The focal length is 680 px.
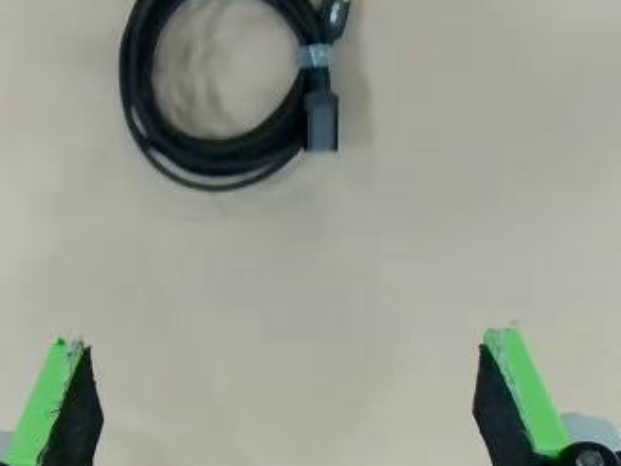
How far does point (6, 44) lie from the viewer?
1.315ft

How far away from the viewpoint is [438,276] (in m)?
0.369

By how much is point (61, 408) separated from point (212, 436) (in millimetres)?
304

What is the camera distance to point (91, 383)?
138 mm

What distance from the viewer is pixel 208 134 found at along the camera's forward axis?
1.255 ft

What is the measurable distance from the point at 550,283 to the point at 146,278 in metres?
0.232

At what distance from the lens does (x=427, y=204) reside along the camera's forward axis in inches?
14.37

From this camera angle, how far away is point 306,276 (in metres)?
0.383

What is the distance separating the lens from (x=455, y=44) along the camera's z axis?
0.351m

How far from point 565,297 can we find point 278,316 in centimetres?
16.1

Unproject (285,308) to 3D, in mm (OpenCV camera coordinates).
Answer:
(-14, 43, 387)

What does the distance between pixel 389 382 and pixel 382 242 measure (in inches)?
3.16

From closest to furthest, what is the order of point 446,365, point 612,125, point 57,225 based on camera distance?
point 612,125 < point 446,365 < point 57,225

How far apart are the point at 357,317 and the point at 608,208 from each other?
0.151 meters

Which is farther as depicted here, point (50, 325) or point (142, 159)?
point (50, 325)

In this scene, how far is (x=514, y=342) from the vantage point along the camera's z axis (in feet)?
0.440

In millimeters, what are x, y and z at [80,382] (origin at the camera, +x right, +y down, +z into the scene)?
(-46, 31, 131)

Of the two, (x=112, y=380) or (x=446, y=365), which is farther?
(x=112, y=380)

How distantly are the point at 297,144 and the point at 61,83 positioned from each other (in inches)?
6.19

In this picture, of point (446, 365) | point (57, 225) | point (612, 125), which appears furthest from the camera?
point (57, 225)

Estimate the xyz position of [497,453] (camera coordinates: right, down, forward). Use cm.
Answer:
(3.6, 4.3, 12.6)

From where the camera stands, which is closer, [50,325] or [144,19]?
[144,19]

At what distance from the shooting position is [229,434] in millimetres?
405
